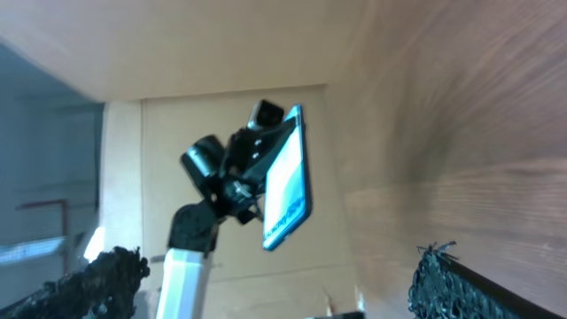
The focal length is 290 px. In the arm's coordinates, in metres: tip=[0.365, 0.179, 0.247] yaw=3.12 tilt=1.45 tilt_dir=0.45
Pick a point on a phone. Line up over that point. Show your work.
Phone: pixel (288, 206)
Where the gripper would land: right of the image
Gap right in the image: about -0.087 m
Gap up in the image: about -0.121 m
Image right, in the arm's axes = (cos(yaw), sin(yaw)) = (cos(3.12), sin(3.12)) = (-1.000, 0.022)
Image up, in the arm's axes = (-sin(yaw), cos(yaw)) = (-0.022, -1.000)
Move = gap right * image right + gap up * image up = -0.087 * (-1.000, 0.022) + (-0.121) * (-0.022, -1.000) = (0.090, 0.119) m
Goal = tip + move = (0.365, 0.179) + (0.090, 0.119) = (0.455, 0.298) m
Length of the move = sqrt(0.090^2 + 0.119^2) = 0.149 m
Lined up before the move (within 0.02 m)? 0.149 >= 0.02, so no
